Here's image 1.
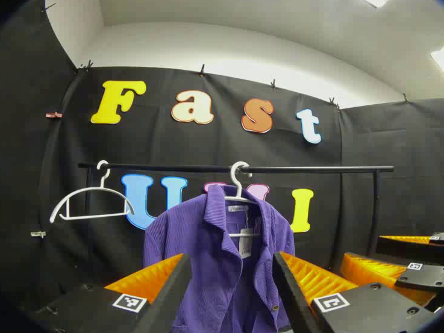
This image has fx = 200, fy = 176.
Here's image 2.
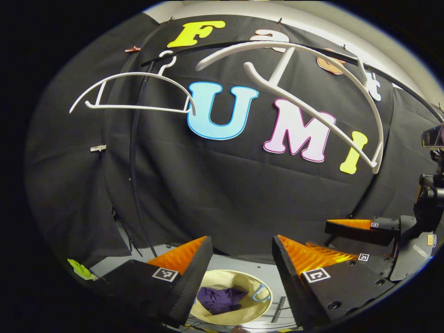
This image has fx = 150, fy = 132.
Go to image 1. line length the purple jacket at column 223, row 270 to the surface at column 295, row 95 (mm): 1239
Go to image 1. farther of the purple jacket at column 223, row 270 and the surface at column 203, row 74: surface at column 203, row 74
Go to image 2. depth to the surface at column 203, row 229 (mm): 814
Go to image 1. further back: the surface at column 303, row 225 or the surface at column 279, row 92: surface at column 279, row 92
